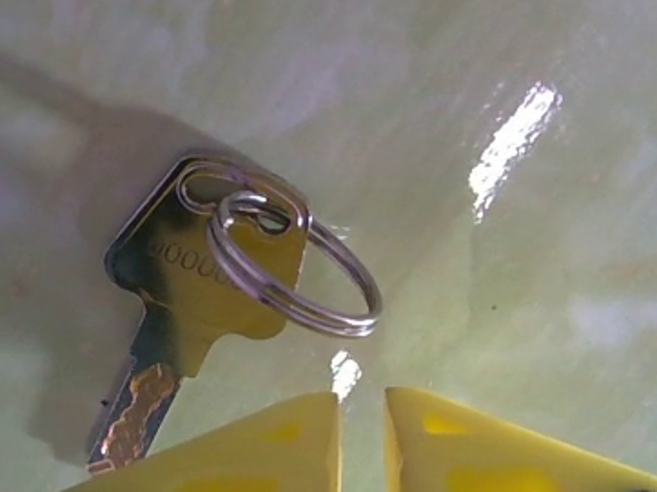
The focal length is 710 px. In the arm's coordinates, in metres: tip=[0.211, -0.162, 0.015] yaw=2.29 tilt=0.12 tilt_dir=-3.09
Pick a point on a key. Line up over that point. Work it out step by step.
Key: at (209, 273)
Where the gripper would land: (358, 386)
Gap right in the image ≈ -0.018 m
Gap up in the image ≈ 0.021 m
Image right, in the arm's axes = (cos(yaw), sin(yaw)) = (cos(2.29), sin(2.29)) = (-0.659, 0.752)
Image up, in the arm's axes = (-sin(yaw), cos(yaw)) = (-0.752, -0.659)
Move = gap right × image right + gap up × image up = -0.018 × (-0.659, 0.752) + 0.021 × (-0.752, -0.659) = (-0.004, -0.027) m
Target = tip + move = (0.211, -0.162) + (-0.004, -0.027) = (0.207, -0.189) m
Length of the move = √((-0.004)² + (-0.027)²) = 0.027 m
Already lined up (within 0.02 m)? 0.027 ≥ 0.02, so no
